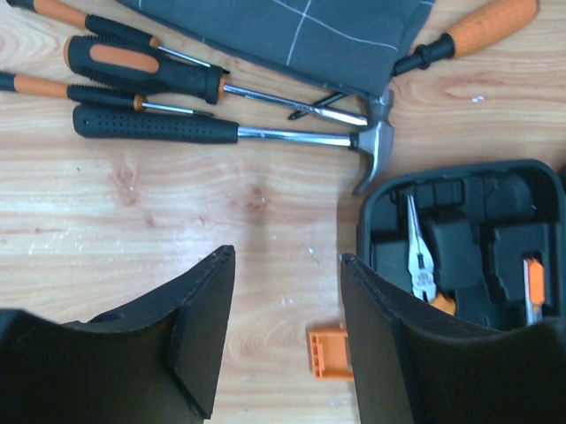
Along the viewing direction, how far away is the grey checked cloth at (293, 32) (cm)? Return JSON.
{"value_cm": 21.6}
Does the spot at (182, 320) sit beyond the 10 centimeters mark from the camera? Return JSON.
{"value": false}
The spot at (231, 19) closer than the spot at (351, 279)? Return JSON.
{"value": false}
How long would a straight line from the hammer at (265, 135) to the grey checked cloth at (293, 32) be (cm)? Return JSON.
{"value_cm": 6.7}
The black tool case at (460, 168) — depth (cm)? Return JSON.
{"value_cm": 22.5}
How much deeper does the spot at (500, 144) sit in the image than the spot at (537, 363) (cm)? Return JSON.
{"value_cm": 22.6}
